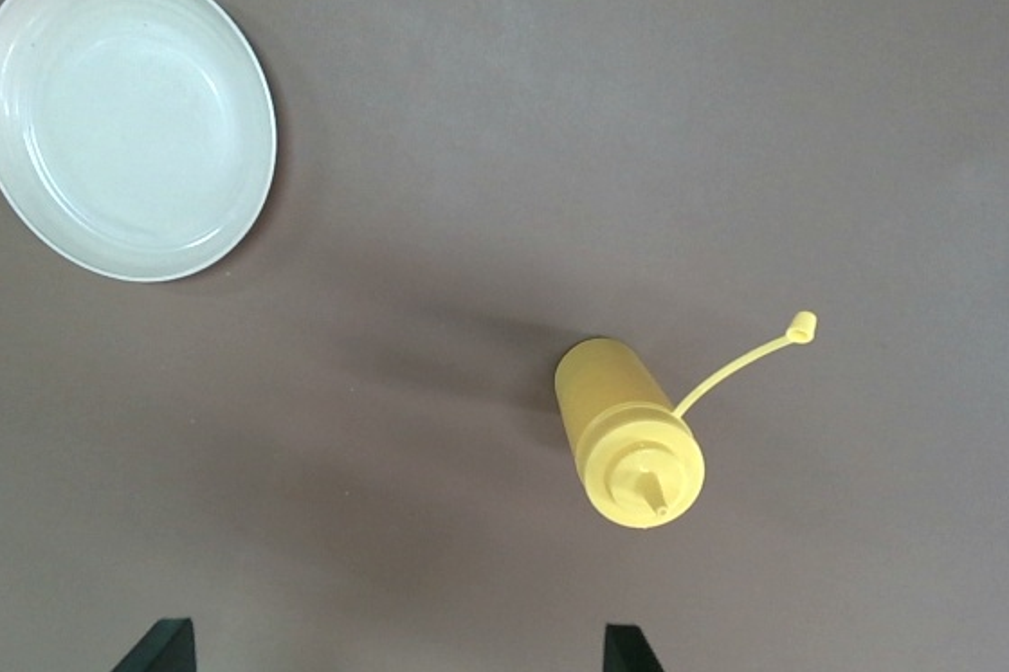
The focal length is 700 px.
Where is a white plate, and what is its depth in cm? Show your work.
Pixel: (125, 118)
Edge pixels: (22, 221), (228, 16)
Apparent size = sqrt((228 - 22)^2 + (221 - 16)^2) = 291 px
Actual size ≈ 20.0 cm
Distance = focal length * actual size / apparent size = 700 * 20.0 / 291 = 48.1 cm
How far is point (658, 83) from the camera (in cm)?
44.9
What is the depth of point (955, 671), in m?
0.575
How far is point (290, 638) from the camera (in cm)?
59.9
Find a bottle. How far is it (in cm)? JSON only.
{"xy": [627, 427], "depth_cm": 36.0}
